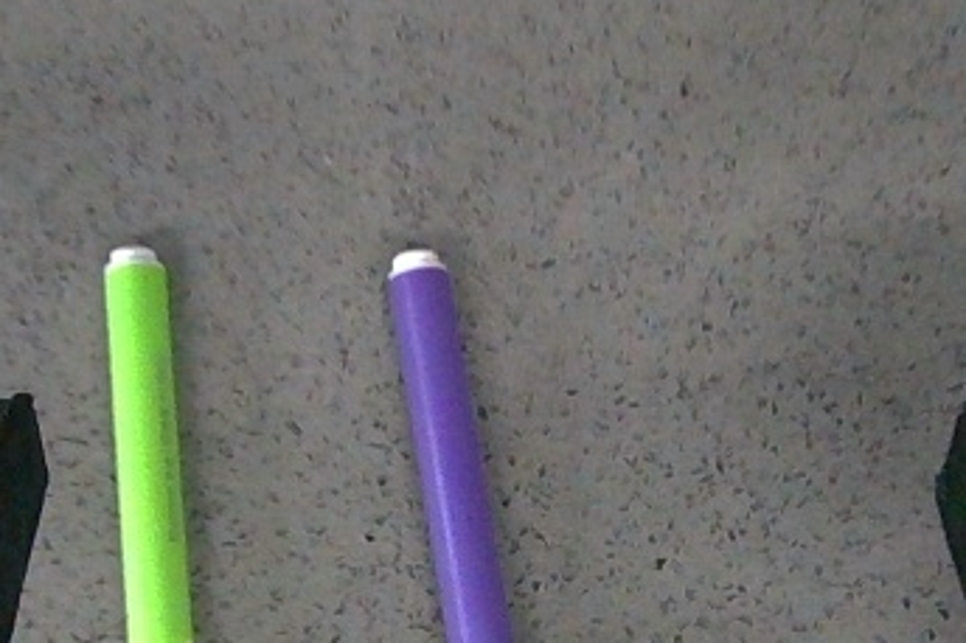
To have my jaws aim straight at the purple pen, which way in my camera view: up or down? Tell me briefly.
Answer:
Down, toward the purple pen.
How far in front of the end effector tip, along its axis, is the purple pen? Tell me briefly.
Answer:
Estimated 10.4 cm.
